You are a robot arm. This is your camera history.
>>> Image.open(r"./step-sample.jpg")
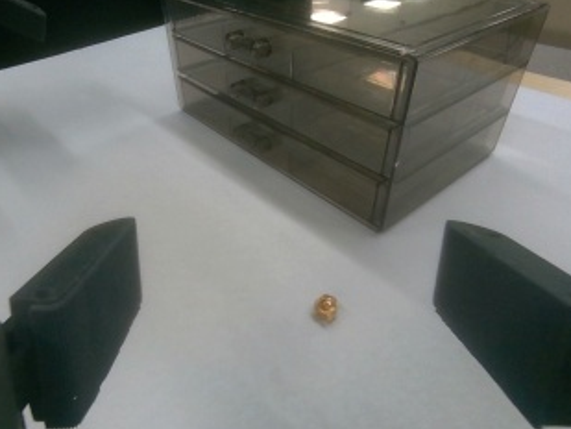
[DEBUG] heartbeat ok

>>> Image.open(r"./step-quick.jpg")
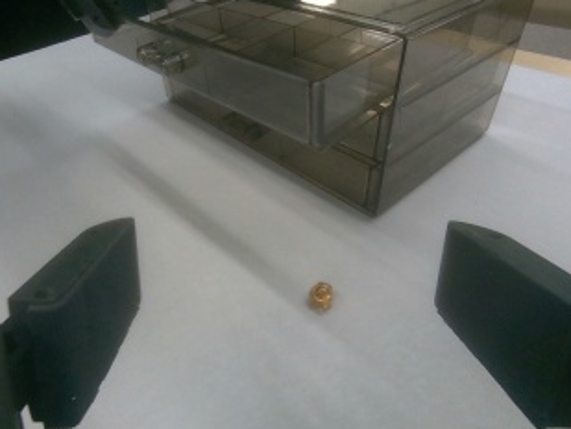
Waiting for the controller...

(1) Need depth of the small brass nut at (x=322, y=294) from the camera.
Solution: I'd say 195 mm.
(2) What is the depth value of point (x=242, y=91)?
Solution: 192 mm or so.
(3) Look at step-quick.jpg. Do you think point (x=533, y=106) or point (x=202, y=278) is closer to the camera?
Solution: Point (x=202, y=278) is closest.
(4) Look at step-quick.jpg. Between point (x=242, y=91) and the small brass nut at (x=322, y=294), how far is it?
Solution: Straight line: 105 mm.
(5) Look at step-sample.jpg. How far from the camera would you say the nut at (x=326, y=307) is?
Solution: 198 mm or so.
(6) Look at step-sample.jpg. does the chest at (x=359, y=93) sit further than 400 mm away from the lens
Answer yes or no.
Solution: no
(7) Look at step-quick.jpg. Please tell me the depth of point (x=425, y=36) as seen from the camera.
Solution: About 181 mm from the camera.
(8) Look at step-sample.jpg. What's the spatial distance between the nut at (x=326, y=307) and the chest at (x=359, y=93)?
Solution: About 110 mm.
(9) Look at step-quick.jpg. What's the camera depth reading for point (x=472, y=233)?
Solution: Maybe 88 mm.
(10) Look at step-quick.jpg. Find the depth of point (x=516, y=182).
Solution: Looks like 262 mm.
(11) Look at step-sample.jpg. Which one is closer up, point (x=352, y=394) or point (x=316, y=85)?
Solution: Point (x=352, y=394) sits closer.
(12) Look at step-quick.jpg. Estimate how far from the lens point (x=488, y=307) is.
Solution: 83 mm.
